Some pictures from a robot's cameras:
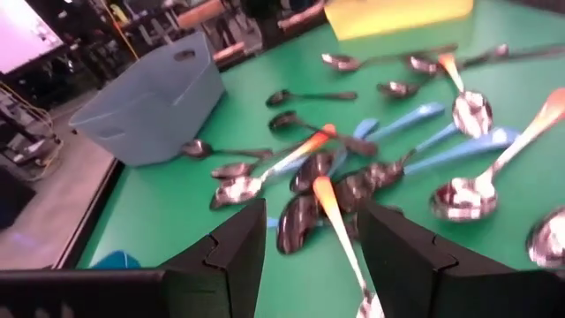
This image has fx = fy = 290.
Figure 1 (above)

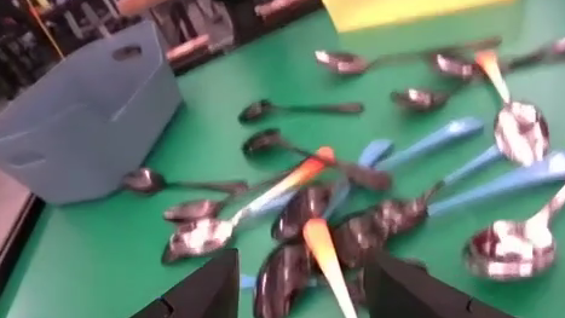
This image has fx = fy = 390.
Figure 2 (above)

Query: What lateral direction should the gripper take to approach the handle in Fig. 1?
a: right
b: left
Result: a: right
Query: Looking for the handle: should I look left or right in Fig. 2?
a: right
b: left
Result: a: right
